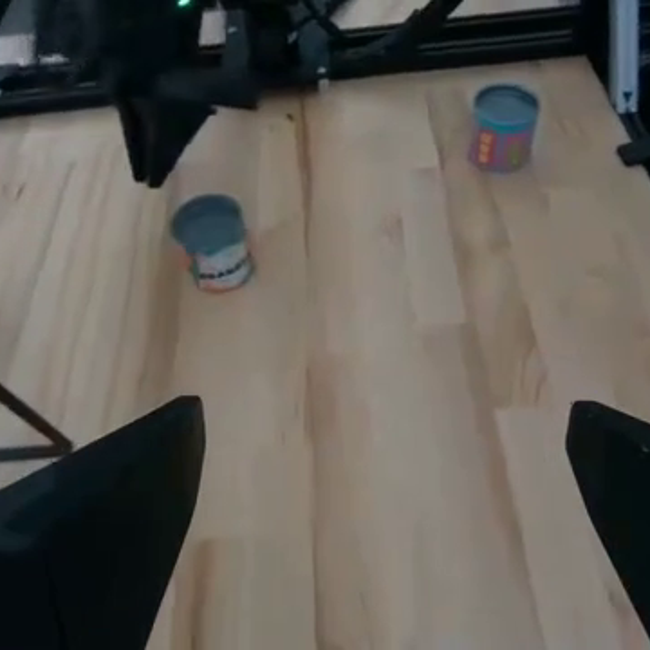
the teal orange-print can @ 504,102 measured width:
0.054 m.
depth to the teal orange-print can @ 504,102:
0.558 m.
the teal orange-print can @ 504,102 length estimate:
0.082 m.
